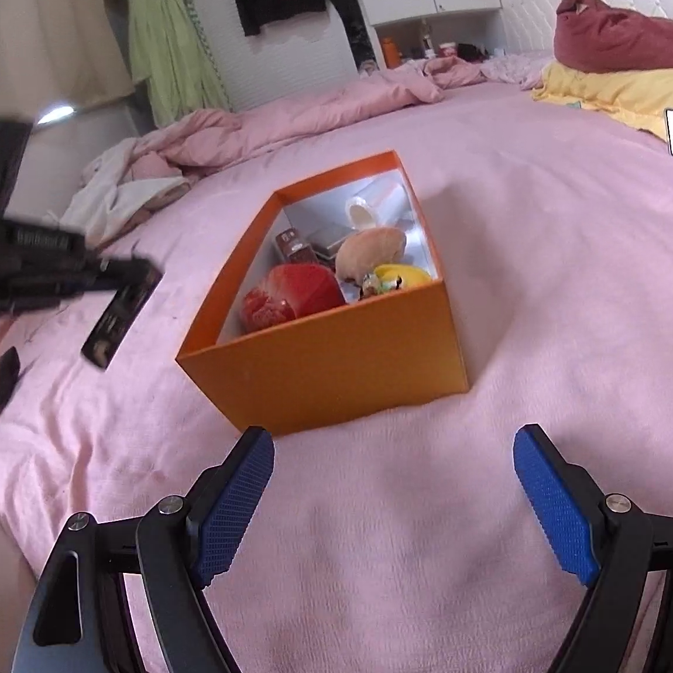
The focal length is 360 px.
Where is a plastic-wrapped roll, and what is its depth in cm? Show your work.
Location: (381, 203)
Opposite edges: (353, 226), (403, 187)
Apparent span = sqrt((403 - 353)^2 + (226 - 187)^2) = 63 px
Real span: about 5.8 cm
Distance = focal length * real span / apparent span = 360 * 5.8 / 63 = 33.1 cm
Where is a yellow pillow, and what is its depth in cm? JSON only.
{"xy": [635, 98], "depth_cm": 41.9}
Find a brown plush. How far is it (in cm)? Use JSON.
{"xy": [368, 248], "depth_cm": 25.1}
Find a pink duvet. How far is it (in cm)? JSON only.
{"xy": [628, 291], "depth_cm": 18.5}
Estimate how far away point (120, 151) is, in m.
0.866
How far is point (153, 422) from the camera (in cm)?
21.3
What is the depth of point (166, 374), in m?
0.251
